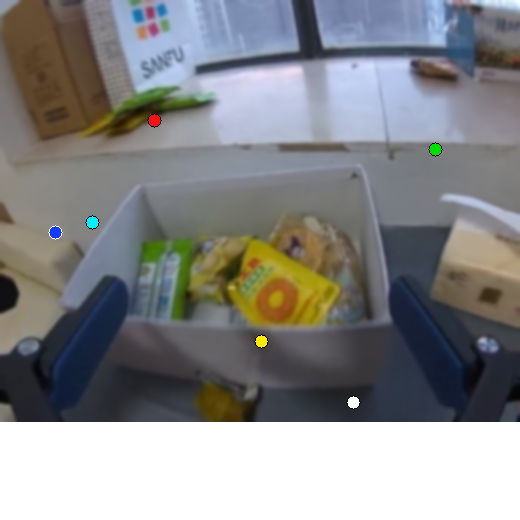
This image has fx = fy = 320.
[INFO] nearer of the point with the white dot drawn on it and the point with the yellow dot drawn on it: the point with the yellow dot drawn on it
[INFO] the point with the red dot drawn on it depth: 605mm
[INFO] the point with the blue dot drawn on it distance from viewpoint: 777mm
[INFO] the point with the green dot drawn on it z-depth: 337mm
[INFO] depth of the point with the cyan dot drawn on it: 664mm
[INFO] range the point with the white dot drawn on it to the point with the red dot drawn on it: 595mm
